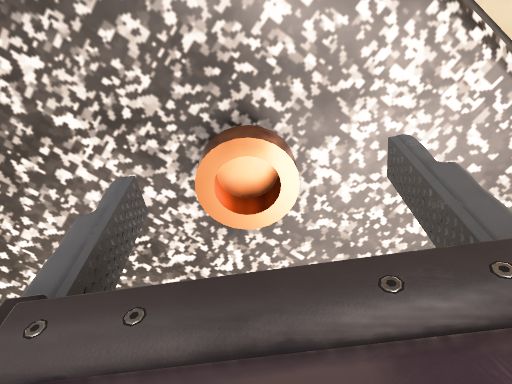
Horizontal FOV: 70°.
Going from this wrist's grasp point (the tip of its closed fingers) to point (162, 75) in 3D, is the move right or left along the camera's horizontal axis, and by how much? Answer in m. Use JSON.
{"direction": "left", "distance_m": 0.049}

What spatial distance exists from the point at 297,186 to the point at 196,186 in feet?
0.177

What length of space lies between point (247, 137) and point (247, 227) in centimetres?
5.5

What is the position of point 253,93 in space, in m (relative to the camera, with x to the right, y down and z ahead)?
(-0.001, -0.051, 0.187)

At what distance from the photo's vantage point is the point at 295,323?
0.065m

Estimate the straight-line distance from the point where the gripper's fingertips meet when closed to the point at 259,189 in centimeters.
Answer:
5.2

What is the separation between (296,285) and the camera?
0.238 feet

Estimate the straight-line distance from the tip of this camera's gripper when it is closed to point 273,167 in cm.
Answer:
4.6

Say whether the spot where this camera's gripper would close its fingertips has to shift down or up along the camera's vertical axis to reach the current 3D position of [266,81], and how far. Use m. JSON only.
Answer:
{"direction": "up", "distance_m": 0.049}

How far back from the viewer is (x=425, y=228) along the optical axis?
0.420ft

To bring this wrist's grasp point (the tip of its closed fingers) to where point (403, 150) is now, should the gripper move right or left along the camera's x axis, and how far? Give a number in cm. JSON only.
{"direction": "right", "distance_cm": 5.5}

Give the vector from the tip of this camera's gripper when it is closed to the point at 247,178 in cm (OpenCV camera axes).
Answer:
(-0.8, -0.1, 4.8)

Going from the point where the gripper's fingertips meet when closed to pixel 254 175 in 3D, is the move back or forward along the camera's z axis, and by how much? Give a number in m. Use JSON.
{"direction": "forward", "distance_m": 0.047}

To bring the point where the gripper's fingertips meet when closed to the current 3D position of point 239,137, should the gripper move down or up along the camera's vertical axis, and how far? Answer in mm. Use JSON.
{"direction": "up", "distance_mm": 20}

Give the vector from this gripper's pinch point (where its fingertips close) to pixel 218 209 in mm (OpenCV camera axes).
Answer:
(-23, 17, 37)

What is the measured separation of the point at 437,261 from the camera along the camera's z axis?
2.84 inches

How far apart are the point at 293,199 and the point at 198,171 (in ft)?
0.175

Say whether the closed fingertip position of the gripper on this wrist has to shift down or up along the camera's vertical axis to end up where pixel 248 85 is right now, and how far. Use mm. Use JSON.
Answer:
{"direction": "up", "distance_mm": 47}

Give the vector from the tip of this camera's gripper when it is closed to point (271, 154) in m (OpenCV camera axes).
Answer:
(0.005, -0.012, 0.021)

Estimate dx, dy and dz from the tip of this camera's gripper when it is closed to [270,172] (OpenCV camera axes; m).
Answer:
(0.006, -0.004, 0.047)
